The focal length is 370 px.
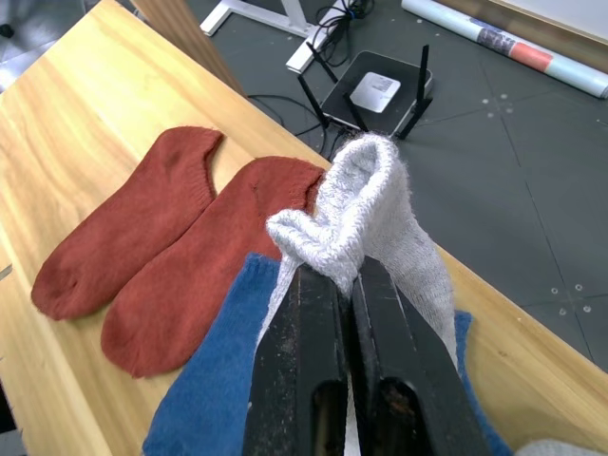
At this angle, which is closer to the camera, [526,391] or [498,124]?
[526,391]

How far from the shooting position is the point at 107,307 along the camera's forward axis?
0.920ft

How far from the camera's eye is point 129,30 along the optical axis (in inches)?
16.40

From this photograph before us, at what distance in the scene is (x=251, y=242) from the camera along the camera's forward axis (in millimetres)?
252

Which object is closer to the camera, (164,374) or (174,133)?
(164,374)

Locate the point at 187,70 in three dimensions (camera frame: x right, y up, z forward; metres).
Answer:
(-0.112, 0.149, 0.357)

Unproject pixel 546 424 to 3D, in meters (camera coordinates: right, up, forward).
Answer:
(0.118, -0.097, 0.177)

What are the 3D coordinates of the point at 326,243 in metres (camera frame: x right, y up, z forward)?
(0.005, -0.004, 0.082)

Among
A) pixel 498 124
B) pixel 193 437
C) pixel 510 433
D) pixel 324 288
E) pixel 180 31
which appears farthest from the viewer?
pixel 498 124

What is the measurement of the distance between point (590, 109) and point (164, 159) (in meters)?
0.95

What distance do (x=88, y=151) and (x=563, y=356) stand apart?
0.41 m

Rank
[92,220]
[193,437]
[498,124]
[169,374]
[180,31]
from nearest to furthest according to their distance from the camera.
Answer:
[193,437] → [169,374] → [92,220] → [180,31] → [498,124]

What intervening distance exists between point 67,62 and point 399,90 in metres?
0.73

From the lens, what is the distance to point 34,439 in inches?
10.18

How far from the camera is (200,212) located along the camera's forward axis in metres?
0.28

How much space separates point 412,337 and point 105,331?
0.842 feet

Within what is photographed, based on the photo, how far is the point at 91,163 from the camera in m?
0.35

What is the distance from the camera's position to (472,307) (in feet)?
0.67

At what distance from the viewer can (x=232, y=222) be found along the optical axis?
264 millimetres

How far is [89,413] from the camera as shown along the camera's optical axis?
0.25m

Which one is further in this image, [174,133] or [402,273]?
[174,133]

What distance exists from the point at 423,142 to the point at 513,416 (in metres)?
0.82

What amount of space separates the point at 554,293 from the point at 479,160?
33.0 cm
